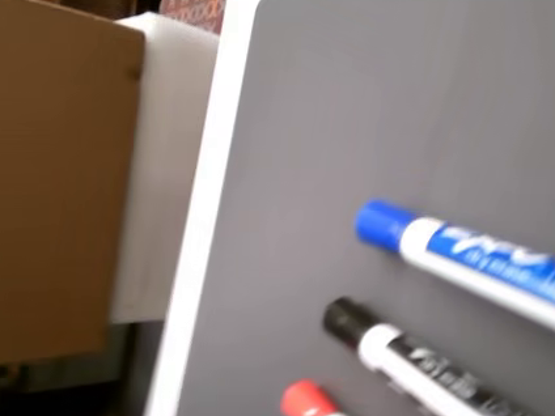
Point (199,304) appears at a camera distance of 331 millimetres.
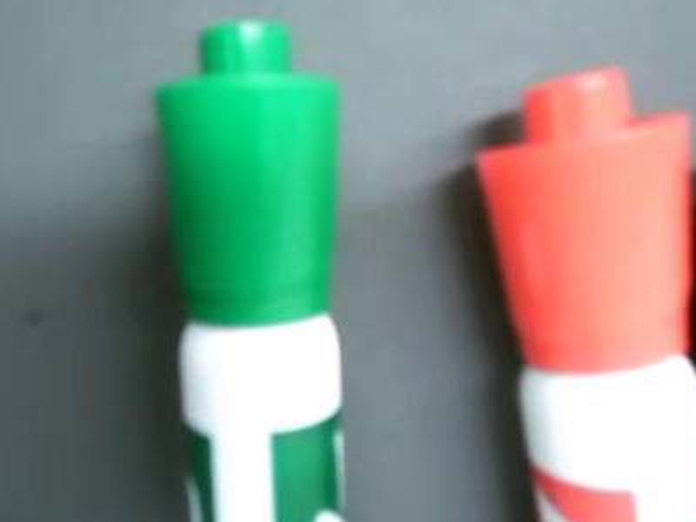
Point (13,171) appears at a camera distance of 70 millimetres.
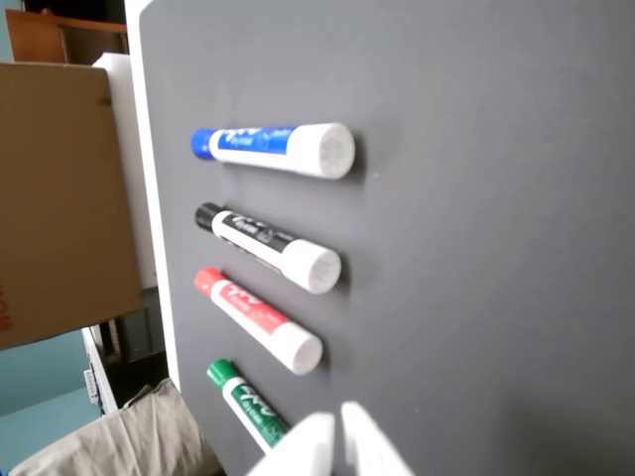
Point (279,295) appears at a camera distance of 177 millimetres.
